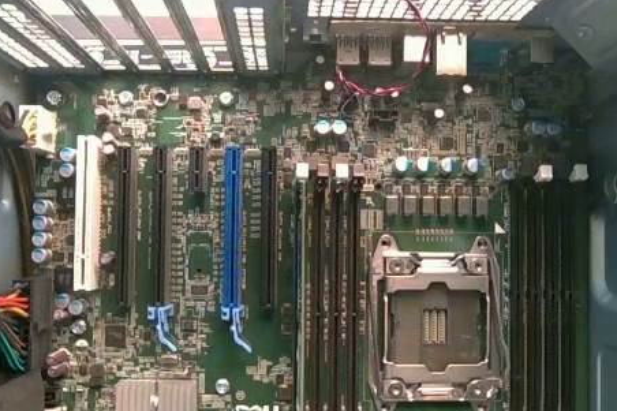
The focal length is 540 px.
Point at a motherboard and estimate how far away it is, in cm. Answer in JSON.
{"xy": [296, 249], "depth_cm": 30.9}
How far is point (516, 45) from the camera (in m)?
0.307
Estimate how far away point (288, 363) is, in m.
0.309
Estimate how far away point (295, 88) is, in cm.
31.5
